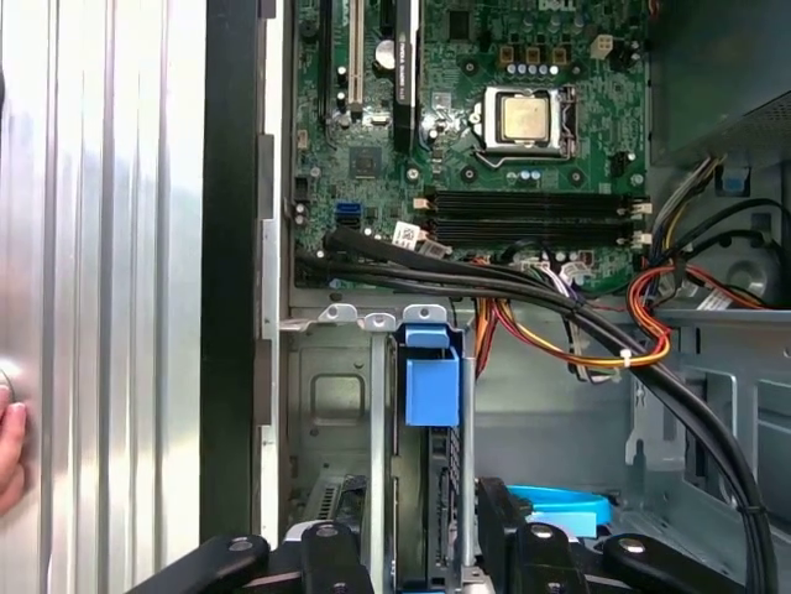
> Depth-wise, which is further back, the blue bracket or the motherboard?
the motherboard
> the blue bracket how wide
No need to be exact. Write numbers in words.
twenty-one millimetres
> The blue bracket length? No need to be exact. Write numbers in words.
forty millimetres
